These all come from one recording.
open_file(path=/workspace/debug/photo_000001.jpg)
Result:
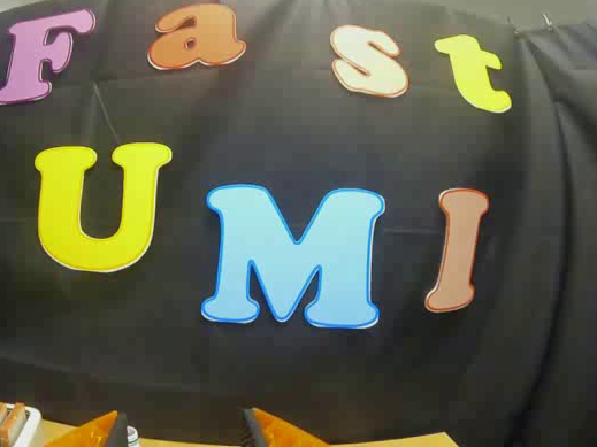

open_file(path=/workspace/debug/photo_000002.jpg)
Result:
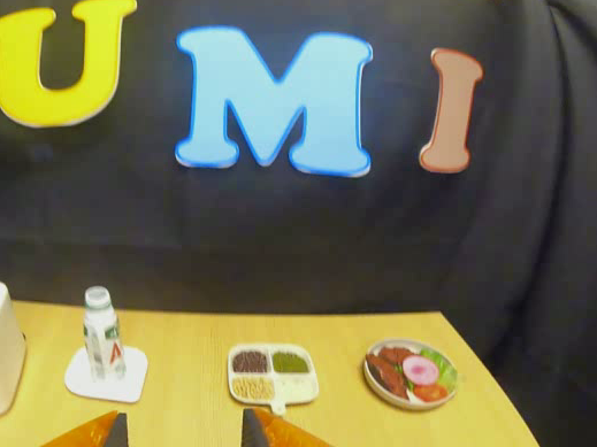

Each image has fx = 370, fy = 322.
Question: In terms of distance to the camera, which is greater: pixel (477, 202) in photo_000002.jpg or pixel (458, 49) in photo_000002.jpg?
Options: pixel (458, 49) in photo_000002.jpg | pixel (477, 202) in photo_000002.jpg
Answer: pixel (477, 202) in photo_000002.jpg

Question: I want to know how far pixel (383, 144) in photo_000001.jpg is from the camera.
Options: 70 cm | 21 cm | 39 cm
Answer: 70 cm

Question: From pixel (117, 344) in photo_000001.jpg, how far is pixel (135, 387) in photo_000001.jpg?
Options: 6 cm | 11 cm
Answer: 11 cm

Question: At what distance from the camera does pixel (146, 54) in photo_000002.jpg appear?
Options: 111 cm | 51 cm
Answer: 51 cm

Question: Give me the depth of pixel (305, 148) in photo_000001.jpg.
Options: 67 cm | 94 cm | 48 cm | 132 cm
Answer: 67 cm

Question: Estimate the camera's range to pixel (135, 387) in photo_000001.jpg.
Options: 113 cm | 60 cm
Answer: 60 cm

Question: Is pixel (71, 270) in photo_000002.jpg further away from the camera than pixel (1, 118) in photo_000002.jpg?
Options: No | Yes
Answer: Yes

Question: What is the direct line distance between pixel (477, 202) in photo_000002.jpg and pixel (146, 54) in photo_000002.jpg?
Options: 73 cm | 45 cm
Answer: 73 cm

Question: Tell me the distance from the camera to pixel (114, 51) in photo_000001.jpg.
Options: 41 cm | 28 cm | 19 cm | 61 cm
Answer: 61 cm

